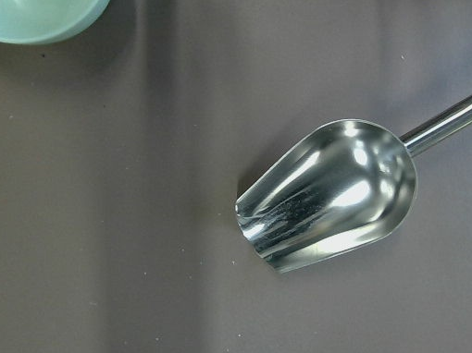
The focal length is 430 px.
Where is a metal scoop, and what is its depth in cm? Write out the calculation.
Position in the image: (339, 193)
Opposite edges: (369, 122), (404, 217)
Apparent size = √((404 − 369)² + (217 − 122)²) = 101 px
True size ≈ 7.8 cm
Depth = focal length × true size / apparent size = 430 × 7.8 / 101 = 33.2 cm
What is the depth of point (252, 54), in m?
0.361
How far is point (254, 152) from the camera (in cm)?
36.3
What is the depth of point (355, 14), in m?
0.361
